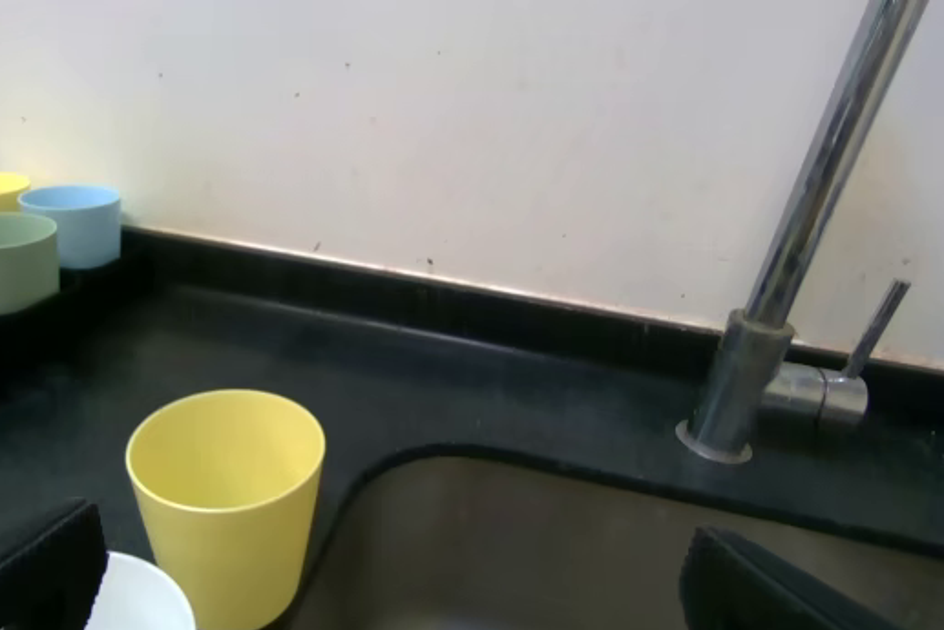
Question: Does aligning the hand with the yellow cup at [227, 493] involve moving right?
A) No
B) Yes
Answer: A) No

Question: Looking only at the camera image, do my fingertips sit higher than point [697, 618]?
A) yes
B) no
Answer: A) yes

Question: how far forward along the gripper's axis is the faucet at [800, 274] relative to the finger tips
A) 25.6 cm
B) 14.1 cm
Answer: A) 25.6 cm

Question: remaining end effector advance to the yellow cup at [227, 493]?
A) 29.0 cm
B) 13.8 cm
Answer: B) 13.8 cm

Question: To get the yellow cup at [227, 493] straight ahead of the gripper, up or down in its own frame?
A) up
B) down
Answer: B) down

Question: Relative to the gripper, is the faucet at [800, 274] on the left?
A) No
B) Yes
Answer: A) No

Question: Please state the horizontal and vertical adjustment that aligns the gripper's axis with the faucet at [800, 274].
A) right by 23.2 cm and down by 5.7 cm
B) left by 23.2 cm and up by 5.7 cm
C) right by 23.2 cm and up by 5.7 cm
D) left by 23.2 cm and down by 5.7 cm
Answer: A) right by 23.2 cm and down by 5.7 cm

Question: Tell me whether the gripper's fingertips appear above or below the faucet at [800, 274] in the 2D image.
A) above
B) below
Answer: B) below

